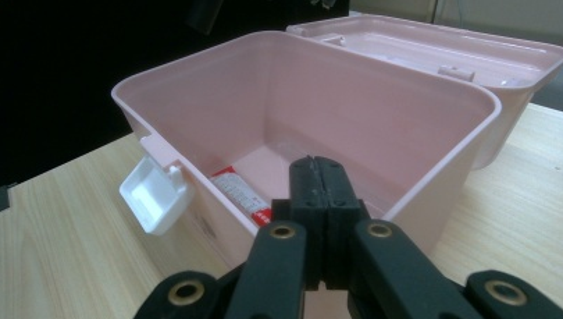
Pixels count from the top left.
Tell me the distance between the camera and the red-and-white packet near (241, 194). 0.283 m
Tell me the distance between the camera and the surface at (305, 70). 0.287 m
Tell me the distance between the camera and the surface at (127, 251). 0.263 m
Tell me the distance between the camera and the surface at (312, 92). 0.294 m
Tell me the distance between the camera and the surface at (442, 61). 0.323 m
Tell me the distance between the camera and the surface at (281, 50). 0.298 m
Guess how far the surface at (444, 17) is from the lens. 1.442 m
